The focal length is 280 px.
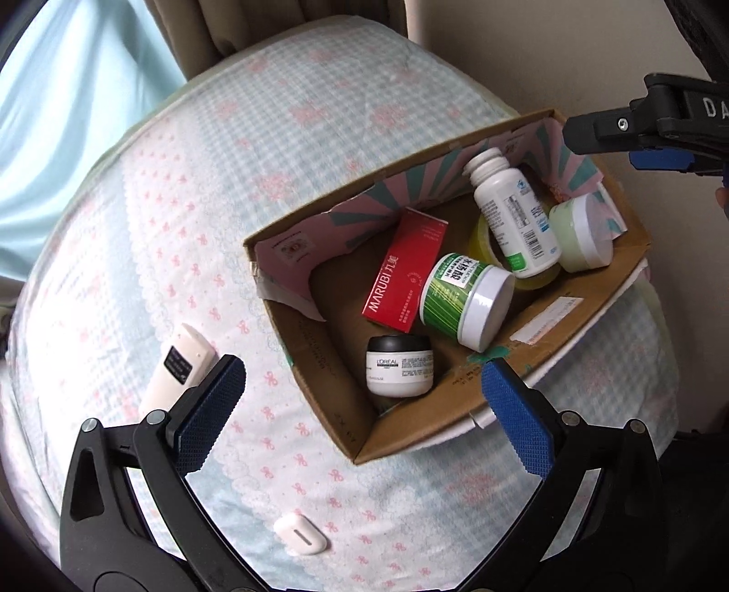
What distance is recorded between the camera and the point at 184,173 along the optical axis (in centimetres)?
32.8

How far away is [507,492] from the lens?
199 mm

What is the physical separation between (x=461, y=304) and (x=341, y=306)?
11.5 centimetres

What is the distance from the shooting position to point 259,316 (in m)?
0.273

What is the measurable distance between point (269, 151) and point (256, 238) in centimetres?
19.3

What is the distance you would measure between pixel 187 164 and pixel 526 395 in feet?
1.501

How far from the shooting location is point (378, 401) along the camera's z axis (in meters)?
0.238

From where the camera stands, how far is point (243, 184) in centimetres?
31.1

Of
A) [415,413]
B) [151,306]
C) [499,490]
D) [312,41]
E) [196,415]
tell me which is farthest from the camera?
[312,41]

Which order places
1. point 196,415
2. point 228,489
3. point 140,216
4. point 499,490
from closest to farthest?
point 196,415
point 499,490
point 228,489
point 140,216

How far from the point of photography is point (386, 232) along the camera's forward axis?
0.275m

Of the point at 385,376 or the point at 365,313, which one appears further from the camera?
the point at 365,313

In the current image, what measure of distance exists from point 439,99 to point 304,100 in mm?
191

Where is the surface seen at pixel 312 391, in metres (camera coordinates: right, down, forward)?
(-0.033, 0.071, 0.165)

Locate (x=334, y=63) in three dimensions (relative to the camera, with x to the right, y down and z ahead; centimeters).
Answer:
(-5.0, -34.7, 35.4)

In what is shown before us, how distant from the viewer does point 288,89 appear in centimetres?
34.7

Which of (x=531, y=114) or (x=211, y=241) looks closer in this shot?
(x=531, y=114)

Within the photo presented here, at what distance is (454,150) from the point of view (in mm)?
196

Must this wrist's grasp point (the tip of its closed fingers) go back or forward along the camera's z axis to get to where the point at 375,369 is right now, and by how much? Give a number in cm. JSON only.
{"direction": "forward", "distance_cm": 7.5}

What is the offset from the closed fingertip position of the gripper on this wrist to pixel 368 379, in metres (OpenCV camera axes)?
(0.003, 0.043, 0.078)

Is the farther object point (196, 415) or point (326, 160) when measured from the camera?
point (326, 160)

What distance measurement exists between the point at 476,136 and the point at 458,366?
0.195 meters

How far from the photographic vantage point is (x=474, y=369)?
197 mm

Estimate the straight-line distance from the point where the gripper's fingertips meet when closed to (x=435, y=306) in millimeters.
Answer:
92

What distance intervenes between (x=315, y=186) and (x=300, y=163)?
0.040 metres

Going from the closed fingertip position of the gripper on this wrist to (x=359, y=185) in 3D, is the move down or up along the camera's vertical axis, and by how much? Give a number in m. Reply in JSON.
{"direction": "up", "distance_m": 0.101}

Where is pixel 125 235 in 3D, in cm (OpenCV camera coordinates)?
(-37.4, -6.8, 31.6)
